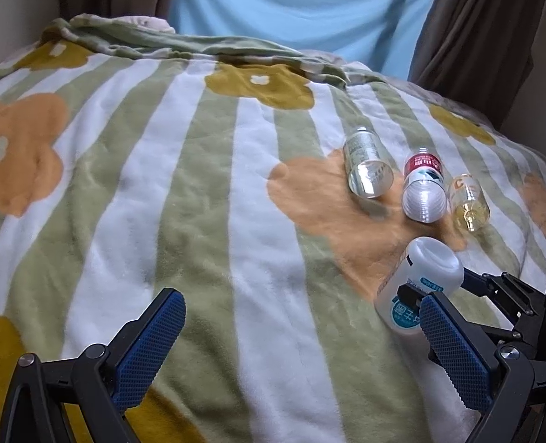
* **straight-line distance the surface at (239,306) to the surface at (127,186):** 19.9 cm
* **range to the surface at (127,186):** 30.8 cm
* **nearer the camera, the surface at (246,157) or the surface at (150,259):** the surface at (150,259)
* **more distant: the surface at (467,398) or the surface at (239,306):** the surface at (239,306)
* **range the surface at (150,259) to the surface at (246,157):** 20.6 cm
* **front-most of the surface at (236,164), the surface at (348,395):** the surface at (348,395)
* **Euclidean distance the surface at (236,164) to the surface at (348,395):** 30.3 cm
